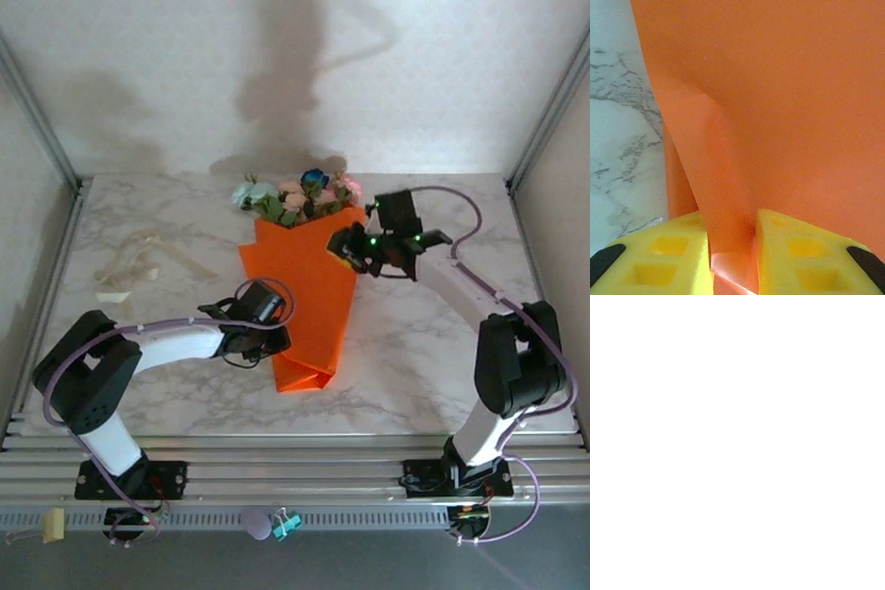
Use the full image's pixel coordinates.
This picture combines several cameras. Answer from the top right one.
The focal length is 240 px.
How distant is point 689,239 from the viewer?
0.07m

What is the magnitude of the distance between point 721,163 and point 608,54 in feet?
0.18

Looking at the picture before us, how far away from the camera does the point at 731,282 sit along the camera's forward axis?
9.8cm

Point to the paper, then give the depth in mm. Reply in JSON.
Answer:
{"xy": [797, 111], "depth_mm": 106}

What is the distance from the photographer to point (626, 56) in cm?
7.7

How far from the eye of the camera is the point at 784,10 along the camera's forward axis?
0.305ft

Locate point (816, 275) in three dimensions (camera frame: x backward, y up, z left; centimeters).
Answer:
(-5.9, -3.1, -1.9)

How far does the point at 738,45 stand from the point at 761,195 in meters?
0.06

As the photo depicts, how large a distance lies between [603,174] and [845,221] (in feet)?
0.35

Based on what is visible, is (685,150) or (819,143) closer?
(685,150)

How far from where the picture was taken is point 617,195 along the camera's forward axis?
88 mm

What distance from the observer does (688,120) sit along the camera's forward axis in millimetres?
88

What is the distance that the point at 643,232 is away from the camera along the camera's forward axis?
0.07m

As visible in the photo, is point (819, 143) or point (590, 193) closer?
point (590, 193)

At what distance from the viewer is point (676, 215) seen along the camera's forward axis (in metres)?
0.10

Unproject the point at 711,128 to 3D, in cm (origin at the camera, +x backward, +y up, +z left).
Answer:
(-9.3, 0.8, 1.0)

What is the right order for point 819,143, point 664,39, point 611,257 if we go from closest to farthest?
point 611,257 → point 664,39 → point 819,143

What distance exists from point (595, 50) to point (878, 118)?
0.12 m
